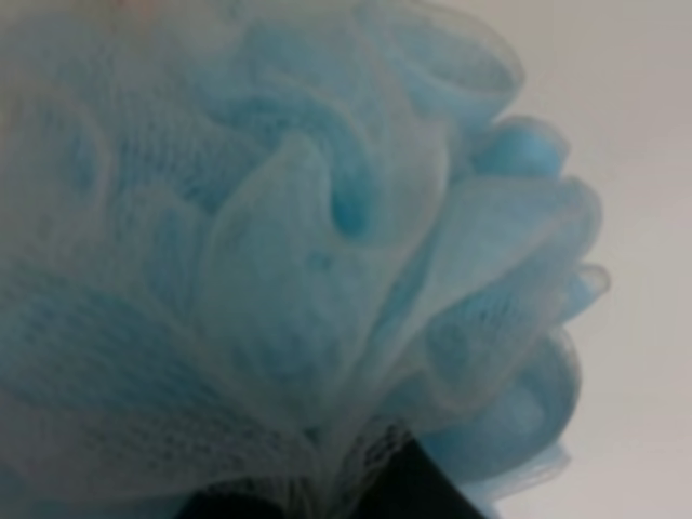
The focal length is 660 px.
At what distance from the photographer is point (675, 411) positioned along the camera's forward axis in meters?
0.351

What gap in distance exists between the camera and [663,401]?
351mm

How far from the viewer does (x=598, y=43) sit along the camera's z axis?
1.165ft

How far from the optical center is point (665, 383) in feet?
1.153

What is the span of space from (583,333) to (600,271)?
3.2 cm

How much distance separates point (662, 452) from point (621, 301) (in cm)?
8.2

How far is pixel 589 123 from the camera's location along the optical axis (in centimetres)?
35.4

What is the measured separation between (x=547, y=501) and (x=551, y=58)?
0.230 m

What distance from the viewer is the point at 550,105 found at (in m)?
0.351

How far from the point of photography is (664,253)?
35.3 cm

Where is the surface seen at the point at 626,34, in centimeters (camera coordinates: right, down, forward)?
(14.5, -12.7, 35.5)

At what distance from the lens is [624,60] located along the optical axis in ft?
1.165

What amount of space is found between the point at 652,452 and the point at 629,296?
0.082 meters

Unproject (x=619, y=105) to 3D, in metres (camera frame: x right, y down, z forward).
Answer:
(0.141, -0.089, 0.354)
